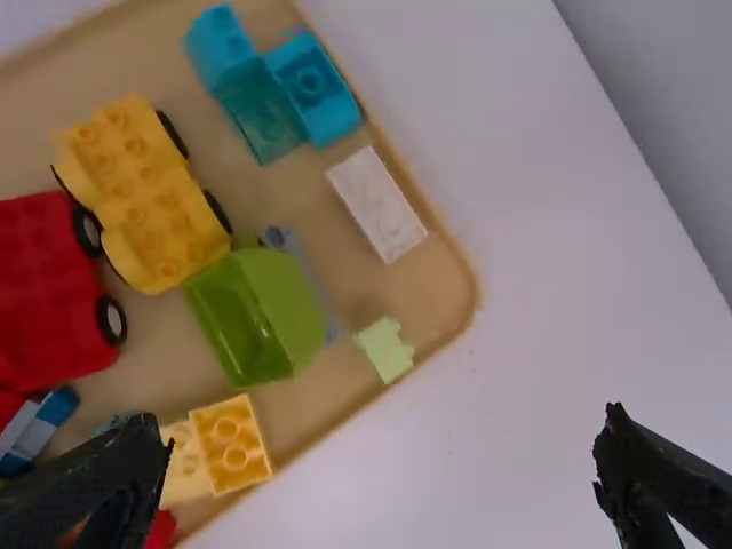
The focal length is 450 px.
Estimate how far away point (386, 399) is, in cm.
28.1
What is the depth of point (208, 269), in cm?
23.8
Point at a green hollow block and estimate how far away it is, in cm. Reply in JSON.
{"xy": [256, 316], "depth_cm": 21.4}
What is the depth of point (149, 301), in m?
0.25
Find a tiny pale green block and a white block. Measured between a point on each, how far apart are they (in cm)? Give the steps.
Tiny pale green block: pixel (387, 349), depth: about 24.9 cm
White block: pixel (378, 204), depth: about 26.9 cm
Gap in the image plane: about 8.4 cm
Depth gap = 26.9 - 24.9 = 2.0 cm
Total distance = sqrt(gap in the image plane^2 + depth gap^2) = sqrt(8.4^2 + 2.0^2) = 8.6 cm
